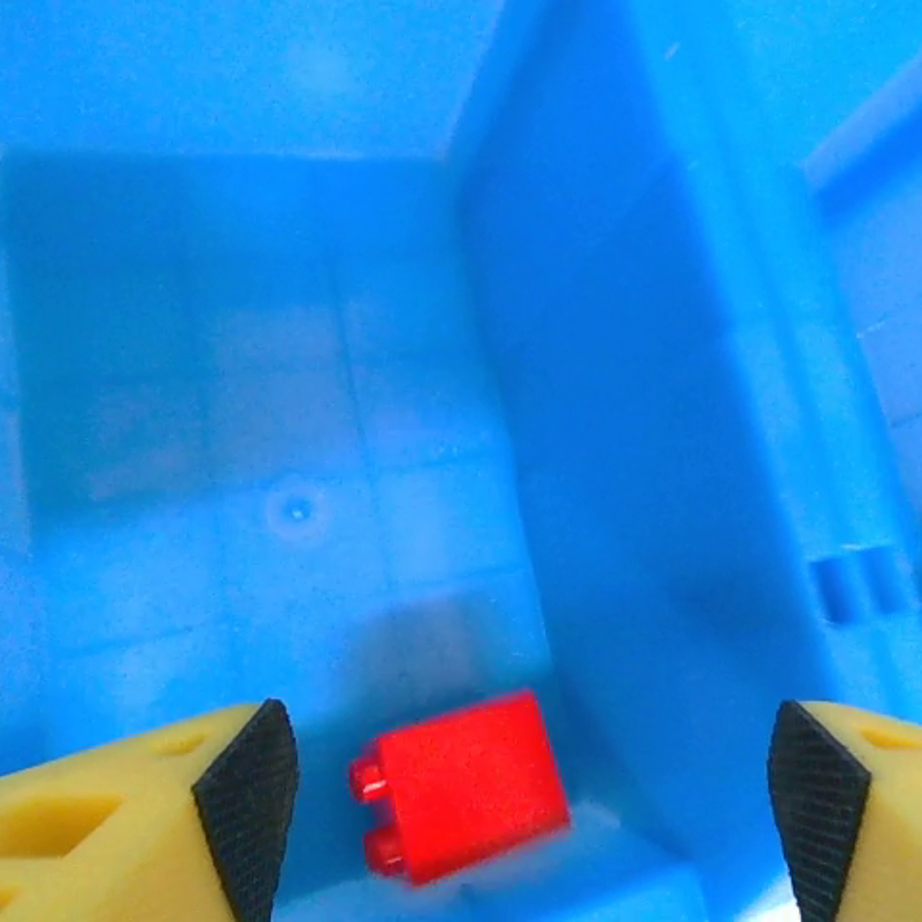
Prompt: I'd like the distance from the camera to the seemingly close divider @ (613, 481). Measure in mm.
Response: about 171 millimetres

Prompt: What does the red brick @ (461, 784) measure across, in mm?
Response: about 34 millimetres

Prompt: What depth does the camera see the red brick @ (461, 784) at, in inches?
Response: about 6.6 inches

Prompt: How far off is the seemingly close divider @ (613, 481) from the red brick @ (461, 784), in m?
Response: about 0.076 metres

